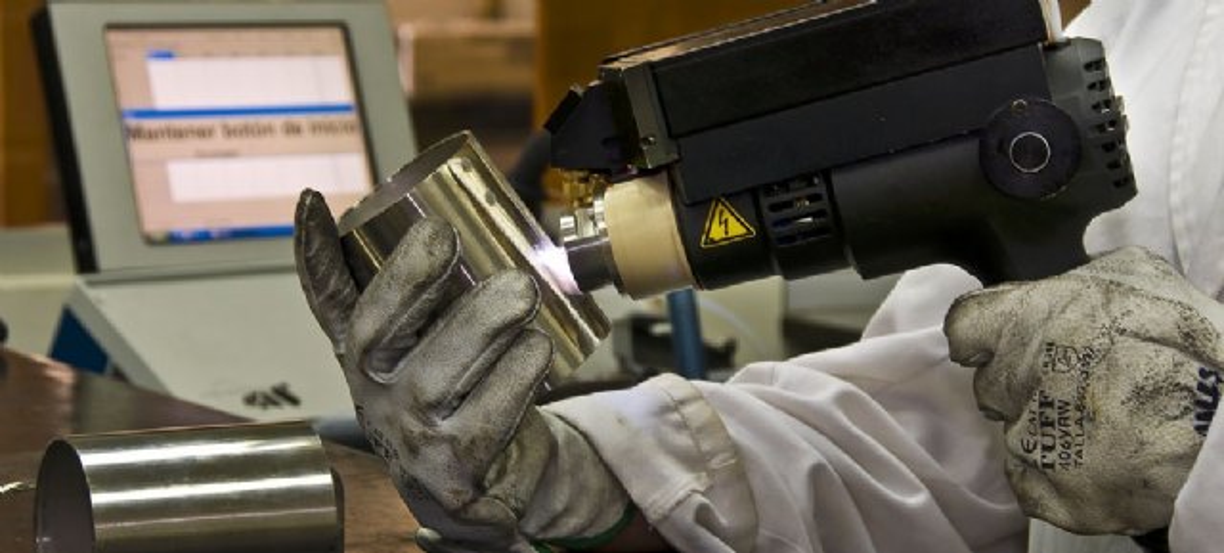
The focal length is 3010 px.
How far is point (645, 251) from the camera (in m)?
1.587
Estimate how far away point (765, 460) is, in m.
1.764
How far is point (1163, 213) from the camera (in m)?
1.678
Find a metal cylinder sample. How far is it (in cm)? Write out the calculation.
Location: (480, 240)
Endpoints: (389, 180), (609, 330)
Span in pixels = √((609 - 389)² + (330 - 180)²) = 266 px
Physical span ≈ 14.0 cm
Distance from the camera = focal length · physical span / span in pixels = 3010 · 14.0 / 266 = 158.4 cm
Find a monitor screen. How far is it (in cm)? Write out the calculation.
Location: (236, 127)
Endpoints: (121, 121), (364, 131)
Span in pixels = √((364 - 121)² + (131 - 121)²) = 243 px
Physical span ≈ 21.7 cm
Distance from the camera = focal length · physical span / span in pixels = 3010 · 21.7 / 243 = 268.8 cm
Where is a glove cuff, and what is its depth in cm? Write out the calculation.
Location: (574, 494)
Endpoints: (559, 418), (584, 548)
Span in pixels = √((584 - 559)² + (548 - 418)²) = 132 px
Physical span ≈ 7.5 cm
Distance from the camera = focal length · physical span / span in pixels = 3010 · 7.5 / 132 = 171.0 cm
